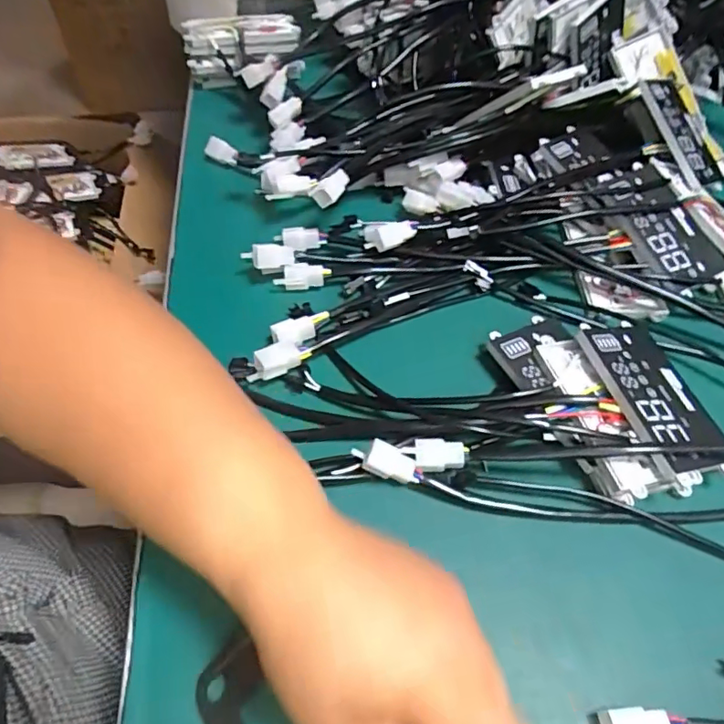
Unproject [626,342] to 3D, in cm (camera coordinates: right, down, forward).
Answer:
(17.8, -1.3, 37.3)

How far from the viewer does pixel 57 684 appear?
313 millimetres

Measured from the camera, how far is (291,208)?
0.49m

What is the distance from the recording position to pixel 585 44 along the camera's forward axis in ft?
1.64

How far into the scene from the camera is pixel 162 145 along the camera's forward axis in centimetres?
98.8

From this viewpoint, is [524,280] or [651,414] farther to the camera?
[524,280]

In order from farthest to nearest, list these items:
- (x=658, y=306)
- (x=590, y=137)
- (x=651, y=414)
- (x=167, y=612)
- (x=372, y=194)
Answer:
(x=590, y=137), (x=372, y=194), (x=658, y=306), (x=651, y=414), (x=167, y=612)

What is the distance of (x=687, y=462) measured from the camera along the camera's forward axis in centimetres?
32.2

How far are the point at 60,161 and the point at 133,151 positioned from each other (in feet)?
0.41

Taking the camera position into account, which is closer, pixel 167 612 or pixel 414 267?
pixel 167 612

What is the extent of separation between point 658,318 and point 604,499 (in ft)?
0.57

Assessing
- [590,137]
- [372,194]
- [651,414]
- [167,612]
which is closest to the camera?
[167,612]

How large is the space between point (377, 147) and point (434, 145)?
4.8cm

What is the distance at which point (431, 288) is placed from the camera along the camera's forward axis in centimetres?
43.0

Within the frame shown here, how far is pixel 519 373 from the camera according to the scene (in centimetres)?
37.4

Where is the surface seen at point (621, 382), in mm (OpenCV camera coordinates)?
(163, 13, 349)

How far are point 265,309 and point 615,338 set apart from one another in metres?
0.26

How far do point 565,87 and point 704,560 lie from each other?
414 mm

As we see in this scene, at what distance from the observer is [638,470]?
0.33 m

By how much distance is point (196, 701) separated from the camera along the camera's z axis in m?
0.27

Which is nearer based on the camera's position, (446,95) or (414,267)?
(414,267)

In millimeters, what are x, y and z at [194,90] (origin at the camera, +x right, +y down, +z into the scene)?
(-181, -294, 595)

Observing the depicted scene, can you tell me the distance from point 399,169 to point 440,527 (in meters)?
0.30
